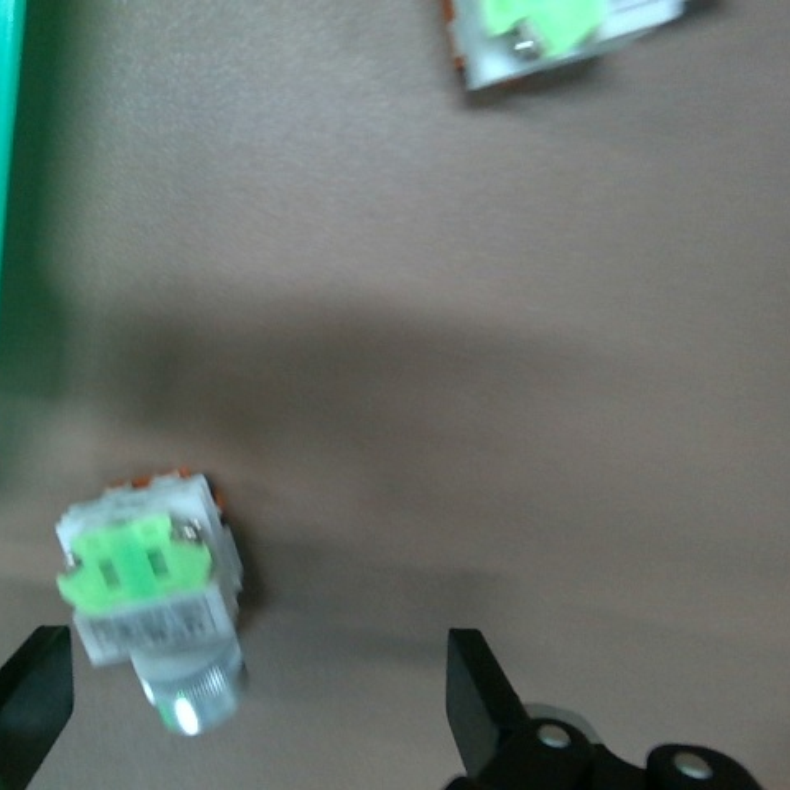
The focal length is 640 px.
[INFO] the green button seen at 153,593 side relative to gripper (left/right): left
